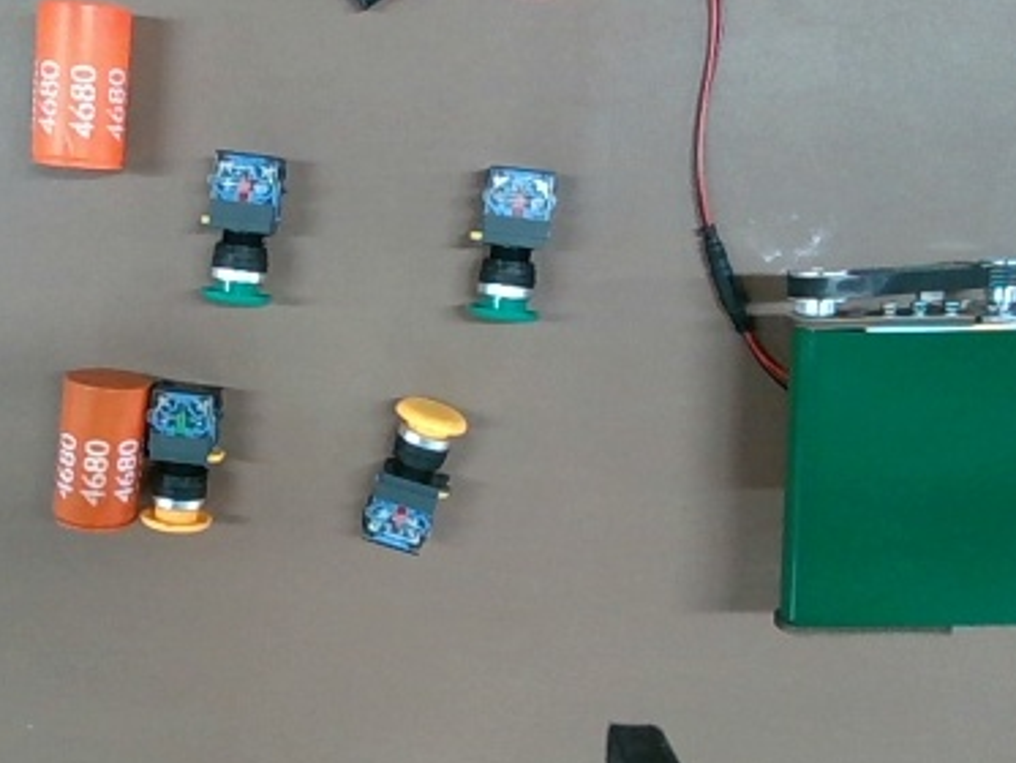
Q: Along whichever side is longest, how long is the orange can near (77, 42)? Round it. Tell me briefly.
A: Around 3 in long.
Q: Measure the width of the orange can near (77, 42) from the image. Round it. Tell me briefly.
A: About 2 in.
